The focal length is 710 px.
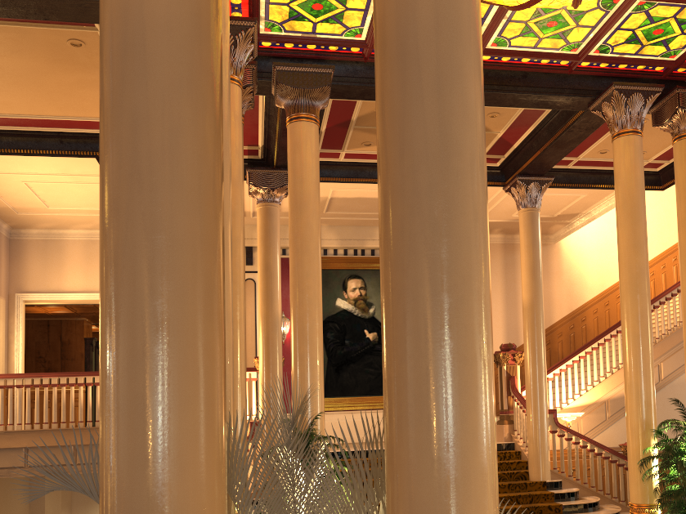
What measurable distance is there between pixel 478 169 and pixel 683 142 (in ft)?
25.1

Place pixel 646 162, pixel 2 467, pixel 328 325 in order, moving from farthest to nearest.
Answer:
pixel 328 325
pixel 646 162
pixel 2 467

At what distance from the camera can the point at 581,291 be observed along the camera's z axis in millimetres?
17041

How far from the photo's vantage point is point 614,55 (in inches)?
338

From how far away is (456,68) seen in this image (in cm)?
225

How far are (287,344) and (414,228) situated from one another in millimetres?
13755

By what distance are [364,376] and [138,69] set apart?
13970mm

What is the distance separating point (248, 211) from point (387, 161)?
12.7 m

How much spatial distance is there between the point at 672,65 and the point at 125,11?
321 inches

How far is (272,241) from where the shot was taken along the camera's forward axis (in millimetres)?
11104

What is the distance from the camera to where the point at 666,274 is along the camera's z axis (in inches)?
686

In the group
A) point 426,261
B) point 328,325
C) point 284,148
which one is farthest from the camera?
point 328,325

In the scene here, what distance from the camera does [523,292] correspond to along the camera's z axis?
11.5m

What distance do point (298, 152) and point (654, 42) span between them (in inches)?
166

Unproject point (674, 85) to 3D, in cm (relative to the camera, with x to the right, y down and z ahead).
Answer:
(415, -215, 912)

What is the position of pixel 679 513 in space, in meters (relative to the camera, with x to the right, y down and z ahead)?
(3.73, 2.78, 7.22)

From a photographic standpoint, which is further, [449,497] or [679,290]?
[679,290]

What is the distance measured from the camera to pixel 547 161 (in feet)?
36.5

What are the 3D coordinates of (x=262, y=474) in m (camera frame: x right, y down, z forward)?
(-0.29, 0.79, 2.55)

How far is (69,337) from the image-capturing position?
17624 mm

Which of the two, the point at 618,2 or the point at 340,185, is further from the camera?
the point at 340,185

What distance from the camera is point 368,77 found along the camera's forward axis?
864 cm
